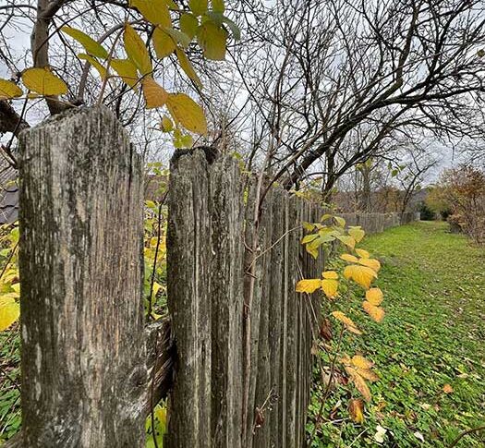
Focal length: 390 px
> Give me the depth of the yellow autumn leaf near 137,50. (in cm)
42.0 centimetres
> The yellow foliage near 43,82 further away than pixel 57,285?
yes
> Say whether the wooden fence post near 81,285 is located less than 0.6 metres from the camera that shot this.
yes
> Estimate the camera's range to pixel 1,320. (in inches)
22.4 inches
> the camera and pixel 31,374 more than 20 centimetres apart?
yes
